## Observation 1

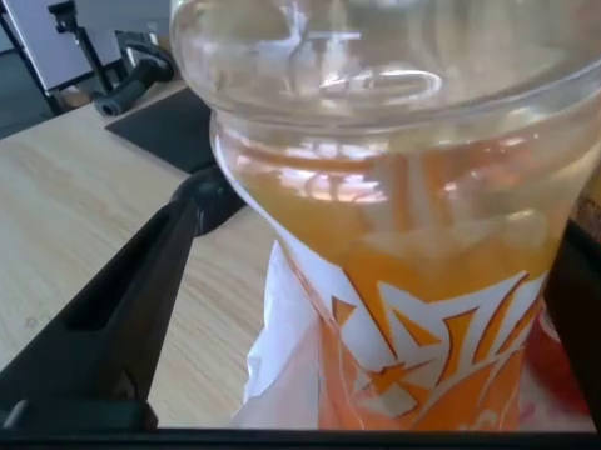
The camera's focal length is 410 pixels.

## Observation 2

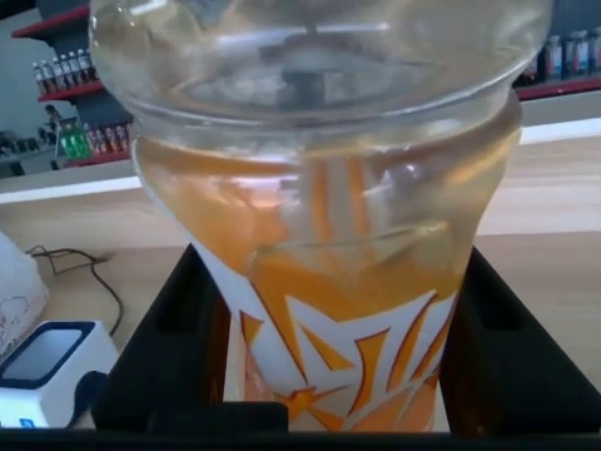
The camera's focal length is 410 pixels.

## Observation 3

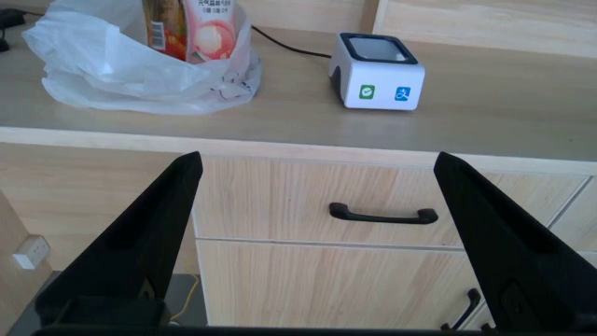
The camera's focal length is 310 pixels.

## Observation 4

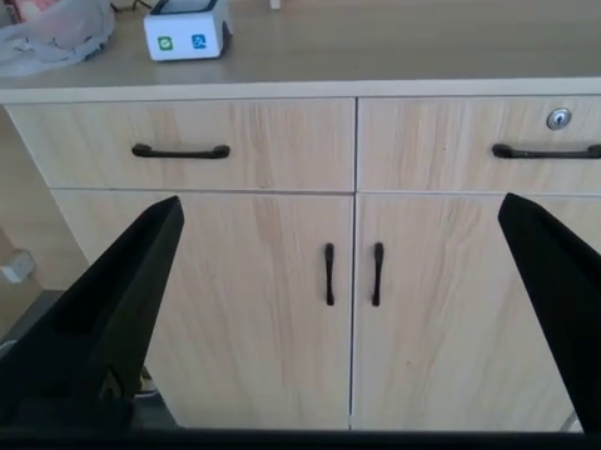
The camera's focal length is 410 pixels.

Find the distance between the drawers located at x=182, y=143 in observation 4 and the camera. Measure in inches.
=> The distance from the camera to the drawers located at x=182, y=143 in observation 4 is 19 inches.
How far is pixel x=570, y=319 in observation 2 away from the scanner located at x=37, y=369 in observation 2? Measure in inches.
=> The segment joining pixel x=570, y=319 in observation 2 and the scanner located at x=37, y=369 in observation 2 has a length of 21 inches.
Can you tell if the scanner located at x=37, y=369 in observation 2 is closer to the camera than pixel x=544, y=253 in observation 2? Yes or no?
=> Yes.
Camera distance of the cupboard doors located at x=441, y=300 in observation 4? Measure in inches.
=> Relative to the camera, the cupboard doors located at x=441, y=300 in observation 4 sits at a depth of 25 inches.
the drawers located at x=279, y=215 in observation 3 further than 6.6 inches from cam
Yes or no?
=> Yes.
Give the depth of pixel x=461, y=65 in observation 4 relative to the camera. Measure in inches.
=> The distance from the camera to pixel x=461, y=65 in observation 4 is 18 inches.
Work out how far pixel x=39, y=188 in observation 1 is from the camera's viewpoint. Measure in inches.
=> The distance between the lens and pixel x=39, y=188 in observation 1 is 18 inches.
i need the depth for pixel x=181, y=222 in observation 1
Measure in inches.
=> The camera is separated from pixel x=181, y=222 in observation 1 by 4 inches.
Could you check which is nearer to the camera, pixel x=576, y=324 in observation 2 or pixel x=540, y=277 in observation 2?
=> From the camera's viewpoint, the closer of pixel x=576, y=324 in observation 2 and pixel x=540, y=277 in observation 2 is pixel x=576, y=324 in observation 2.
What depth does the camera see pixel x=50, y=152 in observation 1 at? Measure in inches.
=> In camera coordinates, pixel x=50, y=152 in observation 1 has a depth of 21 inches.
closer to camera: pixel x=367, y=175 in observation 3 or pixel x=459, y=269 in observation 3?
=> Depth-wise, of pixel x=367, y=175 in observation 3 and pixel x=459, y=269 in observation 3, the nearer is pixel x=367, y=175 in observation 3.
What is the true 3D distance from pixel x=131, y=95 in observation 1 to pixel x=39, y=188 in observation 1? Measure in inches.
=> distance from pixel x=131, y=95 in observation 1 to pixel x=39, y=188 in observation 1 is roughly 8 inches
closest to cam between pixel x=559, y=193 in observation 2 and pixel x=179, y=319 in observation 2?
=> Pixel x=559, y=193 in observation 2 and pixel x=179, y=319 in observation 2 differ in depth, and the closer of them is pixel x=179, y=319 in observation 2.
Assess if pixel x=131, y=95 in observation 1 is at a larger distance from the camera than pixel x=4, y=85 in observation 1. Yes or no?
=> No.
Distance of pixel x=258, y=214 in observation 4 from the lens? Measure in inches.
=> The range from the camera to pixel x=258, y=214 in observation 4 is 22 inches.
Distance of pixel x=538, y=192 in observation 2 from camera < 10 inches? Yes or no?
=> No.
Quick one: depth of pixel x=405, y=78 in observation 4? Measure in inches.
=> From the lens, pixel x=405, y=78 in observation 4 is about 17 inches away.
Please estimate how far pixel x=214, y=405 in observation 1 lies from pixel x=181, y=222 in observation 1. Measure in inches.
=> The segment joining pixel x=214, y=405 in observation 1 and pixel x=181, y=222 in observation 1 has a length of 5 inches.
